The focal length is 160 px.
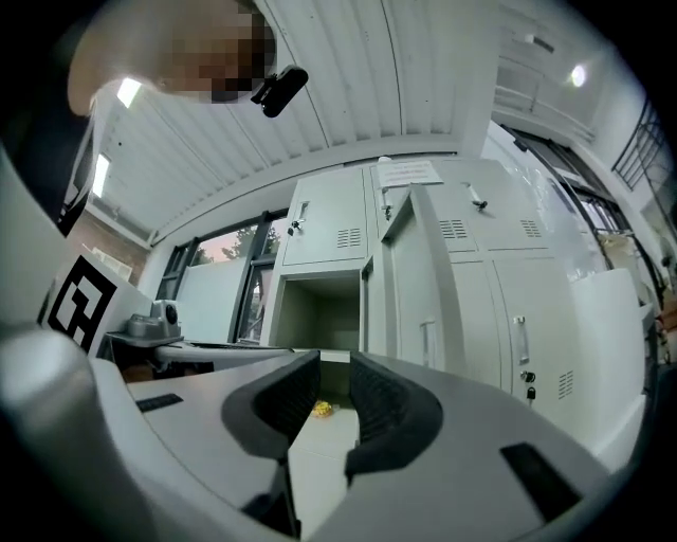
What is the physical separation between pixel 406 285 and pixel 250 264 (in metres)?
1.61

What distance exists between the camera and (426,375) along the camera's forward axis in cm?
6.7

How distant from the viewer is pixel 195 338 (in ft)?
4.79

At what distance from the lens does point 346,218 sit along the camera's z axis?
0.48 m

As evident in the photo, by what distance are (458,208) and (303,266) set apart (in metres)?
0.49

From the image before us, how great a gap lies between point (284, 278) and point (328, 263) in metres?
0.15

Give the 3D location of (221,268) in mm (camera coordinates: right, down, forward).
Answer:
(-1431, -55, 1755)

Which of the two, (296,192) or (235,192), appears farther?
(235,192)

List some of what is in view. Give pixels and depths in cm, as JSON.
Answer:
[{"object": "packet", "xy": [323, 408], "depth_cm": 41.4}]

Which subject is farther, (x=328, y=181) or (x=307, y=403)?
(x=328, y=181)

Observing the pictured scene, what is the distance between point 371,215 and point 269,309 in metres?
0.40

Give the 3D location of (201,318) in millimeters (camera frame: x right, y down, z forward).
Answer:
(-1605, 542, 1542)

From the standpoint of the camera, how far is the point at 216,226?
2022 mm

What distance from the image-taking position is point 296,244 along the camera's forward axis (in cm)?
49.4

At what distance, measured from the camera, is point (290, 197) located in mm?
1613

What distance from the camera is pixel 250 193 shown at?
1598mm

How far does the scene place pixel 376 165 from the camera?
55.0 cm

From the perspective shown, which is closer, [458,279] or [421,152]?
[458,279]
